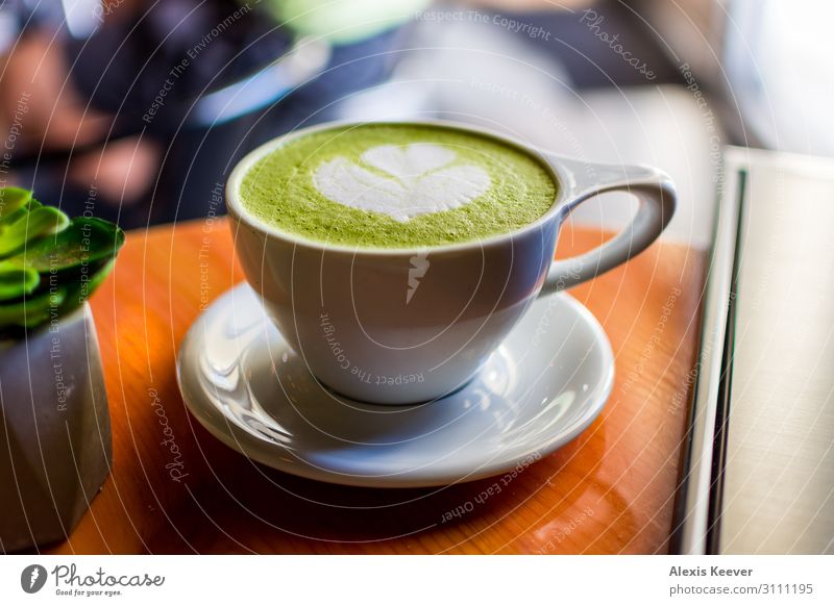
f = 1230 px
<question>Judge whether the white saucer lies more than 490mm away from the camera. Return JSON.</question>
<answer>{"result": false}</answer>
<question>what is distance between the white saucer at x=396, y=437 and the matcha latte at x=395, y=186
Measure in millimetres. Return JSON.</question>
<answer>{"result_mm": 84}</answer>
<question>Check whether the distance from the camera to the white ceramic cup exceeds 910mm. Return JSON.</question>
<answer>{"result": false}</answer>
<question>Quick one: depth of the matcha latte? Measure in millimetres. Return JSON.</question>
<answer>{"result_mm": 408}</answer>
